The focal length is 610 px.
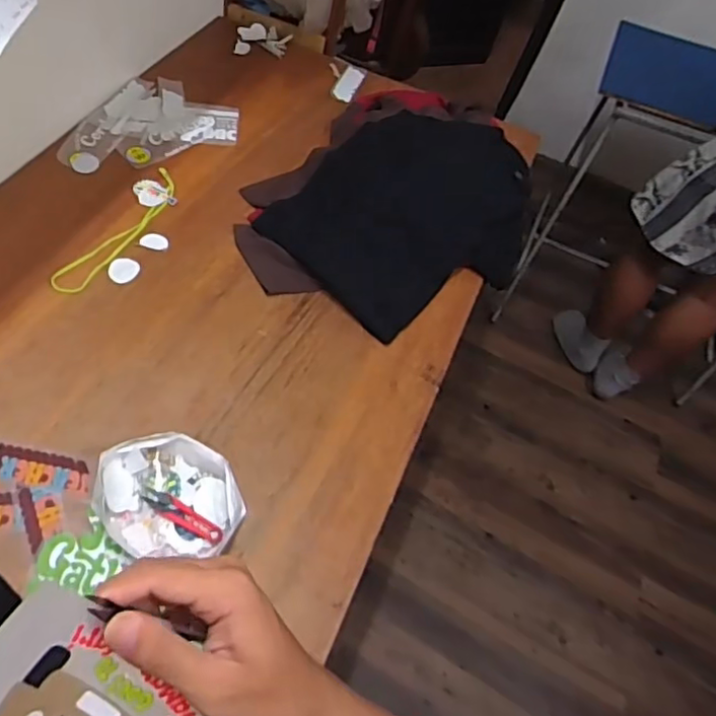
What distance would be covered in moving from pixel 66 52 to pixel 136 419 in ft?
2.490

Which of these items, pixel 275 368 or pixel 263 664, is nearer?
pixel 263 664

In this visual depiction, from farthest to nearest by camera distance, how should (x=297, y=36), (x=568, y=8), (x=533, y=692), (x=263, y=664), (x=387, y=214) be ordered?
(x=568, y=8), (x=533, y=692), (x=297, y=36), (x=387, y=214), (x=263, y=664)

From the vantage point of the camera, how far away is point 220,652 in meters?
0.311

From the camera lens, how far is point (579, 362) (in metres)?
2.149

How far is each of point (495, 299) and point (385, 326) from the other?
1.099m

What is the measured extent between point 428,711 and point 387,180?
1198mm

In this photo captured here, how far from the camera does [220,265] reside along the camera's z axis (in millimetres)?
1077

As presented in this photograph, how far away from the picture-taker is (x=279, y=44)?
1.497 m

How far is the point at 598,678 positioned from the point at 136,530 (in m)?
1.359

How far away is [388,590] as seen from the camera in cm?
165.8

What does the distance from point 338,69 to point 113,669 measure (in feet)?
4.896

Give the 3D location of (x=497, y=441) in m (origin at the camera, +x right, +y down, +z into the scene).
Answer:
(0.384, 0.229, 1.952)

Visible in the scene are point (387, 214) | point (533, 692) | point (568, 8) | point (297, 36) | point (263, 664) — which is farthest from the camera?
point (568, 8)

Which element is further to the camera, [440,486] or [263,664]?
[440,486]

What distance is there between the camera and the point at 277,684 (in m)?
0.313

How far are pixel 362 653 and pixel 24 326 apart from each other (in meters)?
1.116

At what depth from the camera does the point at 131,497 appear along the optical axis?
2.702ft

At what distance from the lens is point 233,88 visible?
4.472 ft

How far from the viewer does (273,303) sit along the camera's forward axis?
1058 millimetres

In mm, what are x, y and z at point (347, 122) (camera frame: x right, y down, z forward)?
(-27, -528, 1320)

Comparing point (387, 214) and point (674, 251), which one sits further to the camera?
point (674, 251)

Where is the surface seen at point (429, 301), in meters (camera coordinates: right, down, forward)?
(0.116, -0.105, 1.109)
